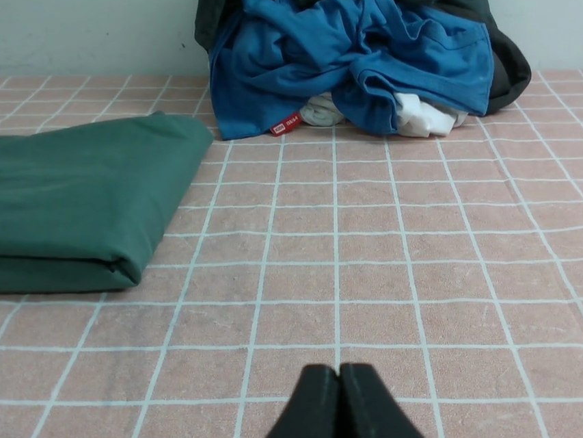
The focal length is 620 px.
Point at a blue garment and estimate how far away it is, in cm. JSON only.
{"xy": [362, 49], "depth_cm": 58.0}
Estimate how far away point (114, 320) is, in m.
0.381
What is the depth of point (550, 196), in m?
0.497
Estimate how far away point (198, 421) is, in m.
0.313
